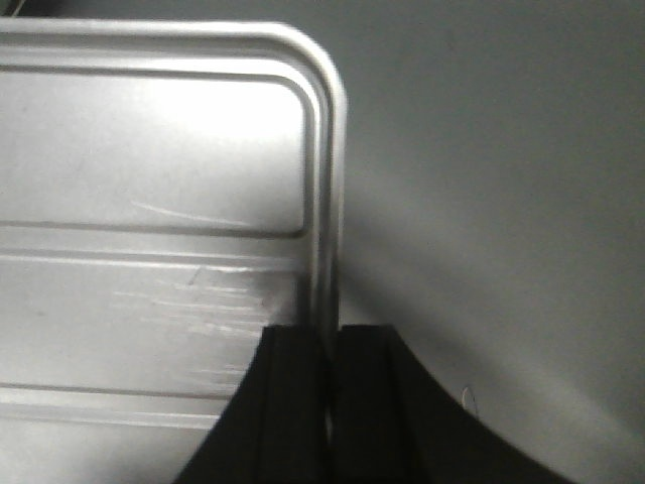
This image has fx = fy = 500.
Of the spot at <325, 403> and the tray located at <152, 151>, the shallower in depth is the spot at <325, 403>.
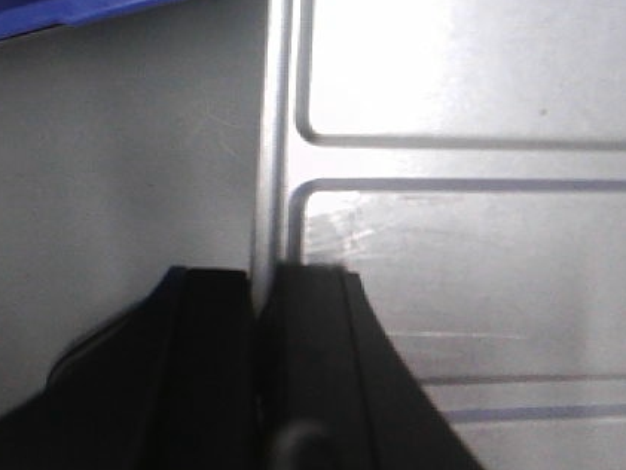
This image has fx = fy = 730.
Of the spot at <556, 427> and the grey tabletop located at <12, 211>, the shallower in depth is the spot at <556, 427>.
